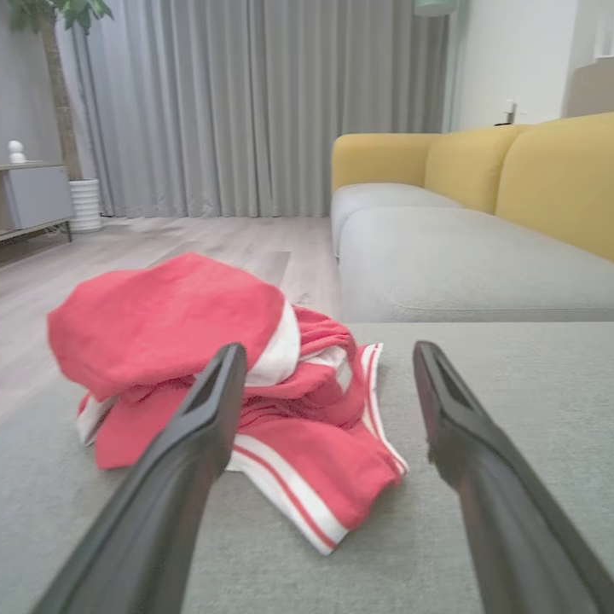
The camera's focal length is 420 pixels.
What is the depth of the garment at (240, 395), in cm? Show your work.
True size ~ 22.8 cm
Edge pixels: (48, 322), (400, 457)
Size in pixels = sqrt((400 - 48)**2 + (457 - 322)**2) = 377 px
Depth = focal length * true size / size in pixels = 420 * 22.8 / 377 = 25.4 cm
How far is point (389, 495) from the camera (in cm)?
24.0
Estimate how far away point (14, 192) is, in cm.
216.1
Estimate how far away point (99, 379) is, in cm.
23.8
